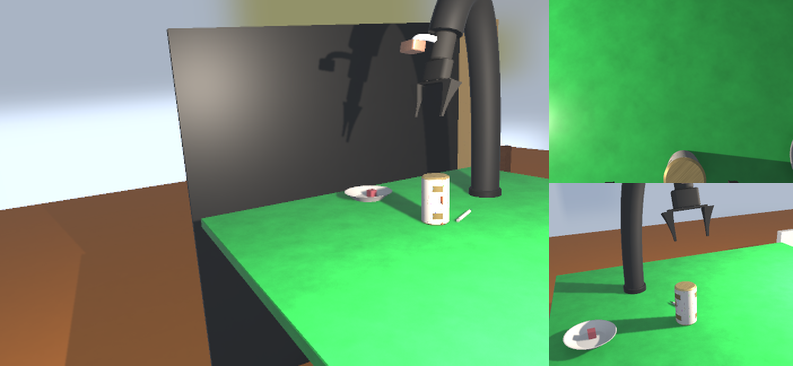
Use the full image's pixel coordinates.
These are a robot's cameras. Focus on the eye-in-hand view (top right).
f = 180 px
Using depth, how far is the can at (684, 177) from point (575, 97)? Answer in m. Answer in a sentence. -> The estimated distance from point (575, 97) to the can at (684, 177) is 0.319 meters.
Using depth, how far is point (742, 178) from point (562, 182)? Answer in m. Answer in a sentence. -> The estimated distance from point (562, 182) to point (742, 178) is 0.390 meters.
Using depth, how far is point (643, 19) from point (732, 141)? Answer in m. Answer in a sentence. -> The estimated distance from point (732, 141) to point (643, 19) is 0.369 meters.
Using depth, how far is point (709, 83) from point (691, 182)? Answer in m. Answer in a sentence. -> The estimated distance from point (691, 182) to point (709, 83) is 0.230 meters.
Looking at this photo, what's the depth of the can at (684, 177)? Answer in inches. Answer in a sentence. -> From where the picture was taken, the can at (684, 177) is about 10.7 inches away.
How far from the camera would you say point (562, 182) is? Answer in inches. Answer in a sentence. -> From the viewpoint of this photo, point (562, 182) is 15.6 inches away.
